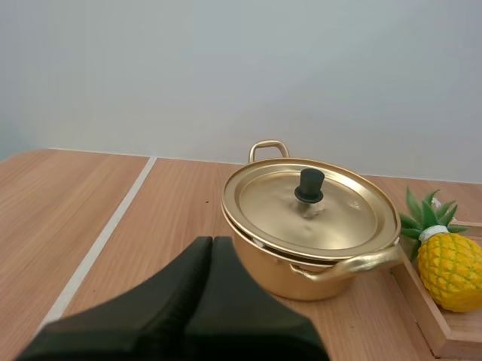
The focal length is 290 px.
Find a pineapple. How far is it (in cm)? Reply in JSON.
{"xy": [449, 257], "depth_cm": 24.9}
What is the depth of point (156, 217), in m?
0.357
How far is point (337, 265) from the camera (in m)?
0.205
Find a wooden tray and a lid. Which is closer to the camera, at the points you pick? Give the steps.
Wooden tray: pixel (453, 334), depth ~ 22.7 cm
Lid: pixel (313, 210), depth ~ 26.9 cm
Comparison: 22.7 < 26.9
Closer: wooden tray
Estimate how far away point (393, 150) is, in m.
0.476
